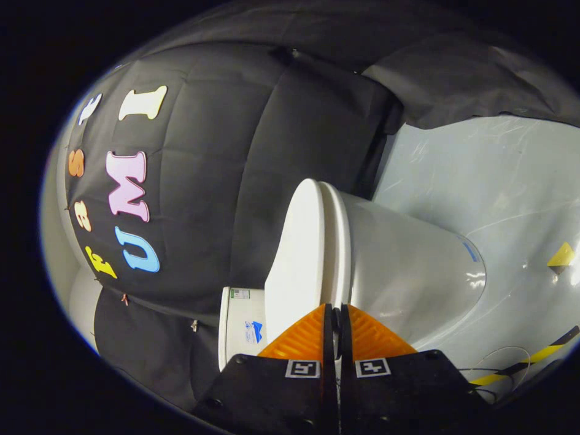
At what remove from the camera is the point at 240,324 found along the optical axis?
49.6 cm

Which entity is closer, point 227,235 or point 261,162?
point 261,162

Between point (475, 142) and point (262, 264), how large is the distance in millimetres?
1137

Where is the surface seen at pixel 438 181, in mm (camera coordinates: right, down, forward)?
(492, -149, 520)

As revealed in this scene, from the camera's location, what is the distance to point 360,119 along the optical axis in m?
0.742

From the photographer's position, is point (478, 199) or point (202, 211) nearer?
point (478, 199)

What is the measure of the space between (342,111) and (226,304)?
0.950 m

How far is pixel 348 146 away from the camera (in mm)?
807

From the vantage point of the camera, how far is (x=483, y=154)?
318 millimetres

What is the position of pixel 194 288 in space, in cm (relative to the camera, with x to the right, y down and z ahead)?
(-62.3, 48.3, 105.3)

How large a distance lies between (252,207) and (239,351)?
0.660 metres

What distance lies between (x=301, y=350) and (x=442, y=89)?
826 mm

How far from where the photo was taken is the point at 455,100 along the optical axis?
0.369 meters

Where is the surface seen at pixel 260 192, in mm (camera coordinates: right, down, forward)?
(-130, -123, 843)

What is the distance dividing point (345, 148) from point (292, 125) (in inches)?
10.62

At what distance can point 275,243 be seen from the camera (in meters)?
1.000

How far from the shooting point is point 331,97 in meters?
0.668

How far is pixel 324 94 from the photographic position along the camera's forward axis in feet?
2.153

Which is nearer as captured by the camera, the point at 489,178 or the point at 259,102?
the point at 489,178

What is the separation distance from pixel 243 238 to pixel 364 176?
712 mm

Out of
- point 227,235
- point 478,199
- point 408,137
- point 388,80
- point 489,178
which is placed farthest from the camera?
point 227,235

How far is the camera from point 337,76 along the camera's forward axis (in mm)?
610

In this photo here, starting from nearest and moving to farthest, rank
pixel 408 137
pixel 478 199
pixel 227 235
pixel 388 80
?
1. pixel 478 199
2. pixel 388 80
3. pixel 408 137
4. pixel 227 235
